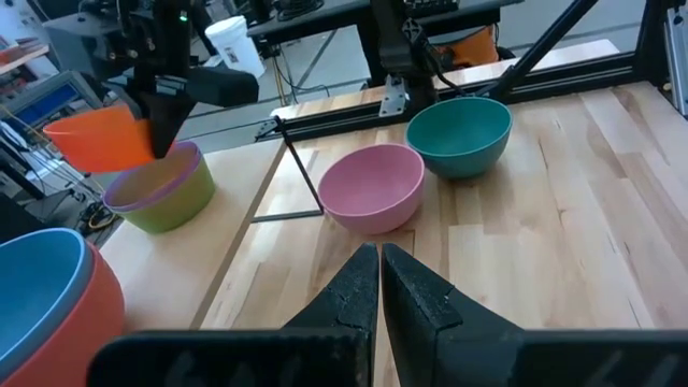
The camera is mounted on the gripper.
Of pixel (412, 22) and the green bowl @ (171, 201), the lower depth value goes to the green bowl @ (171, 201).
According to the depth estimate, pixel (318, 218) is 559 millimetres from the camera.
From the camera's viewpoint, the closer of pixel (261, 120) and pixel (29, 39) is pixel (261, 120).
